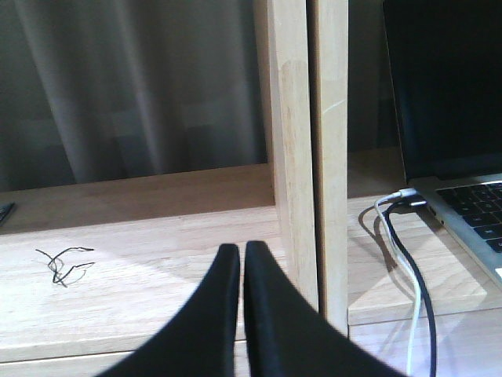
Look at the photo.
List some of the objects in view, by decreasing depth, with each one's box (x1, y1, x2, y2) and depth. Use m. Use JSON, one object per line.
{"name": "gray curtain", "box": [0, 0, 266, 191], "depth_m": 0.606}
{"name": "laptop", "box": [384, 0, 502, 288], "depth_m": 0.457}

